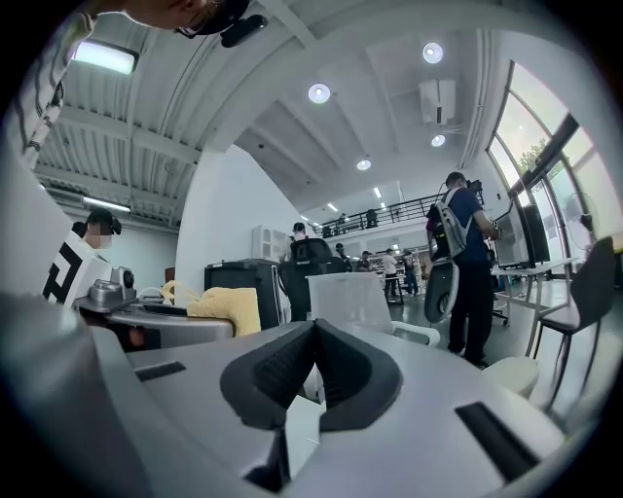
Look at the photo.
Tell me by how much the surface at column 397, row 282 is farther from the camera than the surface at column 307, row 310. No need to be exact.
133 in.

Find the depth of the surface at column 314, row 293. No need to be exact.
32 in.

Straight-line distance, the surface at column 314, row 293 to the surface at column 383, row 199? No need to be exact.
277 in.

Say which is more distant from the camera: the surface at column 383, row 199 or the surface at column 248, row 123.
The surface at column 383, row 199.

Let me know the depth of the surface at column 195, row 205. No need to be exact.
46 in.

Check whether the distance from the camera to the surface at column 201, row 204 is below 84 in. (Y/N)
Y.

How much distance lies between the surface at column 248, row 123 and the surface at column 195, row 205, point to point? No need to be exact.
38 in.

